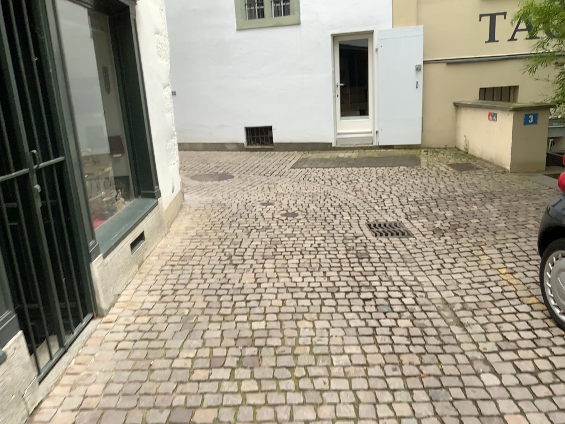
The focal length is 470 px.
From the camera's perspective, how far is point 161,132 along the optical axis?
4820 millimetres

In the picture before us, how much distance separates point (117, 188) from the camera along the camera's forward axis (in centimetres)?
470

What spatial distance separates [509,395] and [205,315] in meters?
1.81

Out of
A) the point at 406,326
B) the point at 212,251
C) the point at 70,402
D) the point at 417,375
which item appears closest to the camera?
the point at 70,402

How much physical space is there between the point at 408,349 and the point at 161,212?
2941 mm

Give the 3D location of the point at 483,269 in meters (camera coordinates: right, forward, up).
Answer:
(1.61, 3.68, -0.45)

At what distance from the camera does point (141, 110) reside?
4.55m

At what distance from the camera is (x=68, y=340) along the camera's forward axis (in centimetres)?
277

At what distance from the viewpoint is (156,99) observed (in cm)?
471

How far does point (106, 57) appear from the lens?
14.5 ft

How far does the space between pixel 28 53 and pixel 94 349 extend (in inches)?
66.5

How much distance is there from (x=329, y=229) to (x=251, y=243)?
0.86 metres

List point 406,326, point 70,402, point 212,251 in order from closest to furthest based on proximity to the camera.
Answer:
point 70,402
point 406,326
point 212,251

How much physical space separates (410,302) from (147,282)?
1970 millimetres

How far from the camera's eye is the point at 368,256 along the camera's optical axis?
4125mm

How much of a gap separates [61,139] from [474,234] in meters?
3.68

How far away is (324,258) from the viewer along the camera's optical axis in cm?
410

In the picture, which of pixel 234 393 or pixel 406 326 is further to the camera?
pixel 406 326

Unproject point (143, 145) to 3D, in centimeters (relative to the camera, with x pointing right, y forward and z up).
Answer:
(-132, 462, 65)

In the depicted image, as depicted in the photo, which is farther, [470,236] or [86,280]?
[470,236]

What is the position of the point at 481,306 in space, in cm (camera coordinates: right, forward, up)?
(133, 309, -62)

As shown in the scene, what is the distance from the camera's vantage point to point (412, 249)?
424cm
